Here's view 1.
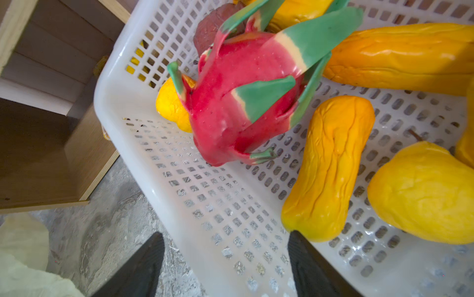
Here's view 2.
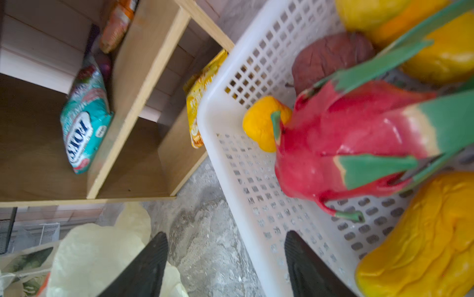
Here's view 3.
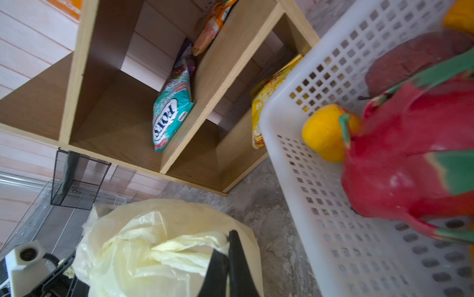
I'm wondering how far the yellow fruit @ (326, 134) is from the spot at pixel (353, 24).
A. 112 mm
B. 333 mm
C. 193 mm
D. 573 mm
A.
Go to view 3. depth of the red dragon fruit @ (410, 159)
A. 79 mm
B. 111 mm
B.
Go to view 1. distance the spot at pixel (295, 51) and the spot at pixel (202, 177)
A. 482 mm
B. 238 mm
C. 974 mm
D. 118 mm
D.
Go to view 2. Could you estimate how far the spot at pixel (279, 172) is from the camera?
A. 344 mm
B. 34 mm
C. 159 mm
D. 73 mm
C.
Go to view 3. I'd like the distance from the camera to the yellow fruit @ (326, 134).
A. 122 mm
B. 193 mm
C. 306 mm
B.
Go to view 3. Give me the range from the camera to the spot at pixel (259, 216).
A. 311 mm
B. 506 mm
A.
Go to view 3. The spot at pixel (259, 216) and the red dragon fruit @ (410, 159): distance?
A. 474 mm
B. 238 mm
B.
